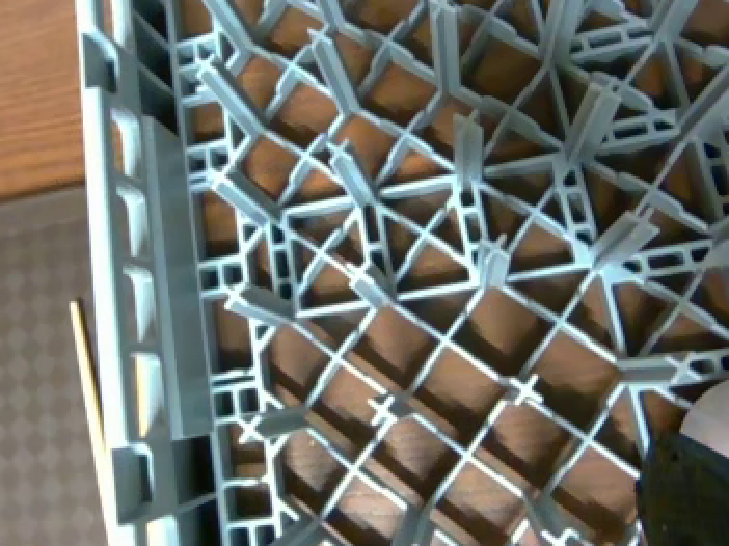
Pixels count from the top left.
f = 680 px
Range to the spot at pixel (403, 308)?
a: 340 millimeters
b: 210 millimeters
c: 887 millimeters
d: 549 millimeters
a

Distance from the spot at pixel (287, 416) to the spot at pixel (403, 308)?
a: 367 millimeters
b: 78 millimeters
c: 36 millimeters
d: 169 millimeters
b

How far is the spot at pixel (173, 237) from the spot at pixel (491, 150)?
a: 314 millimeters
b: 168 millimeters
b

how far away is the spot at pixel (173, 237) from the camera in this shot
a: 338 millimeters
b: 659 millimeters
a

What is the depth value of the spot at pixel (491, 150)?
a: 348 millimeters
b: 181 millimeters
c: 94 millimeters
a

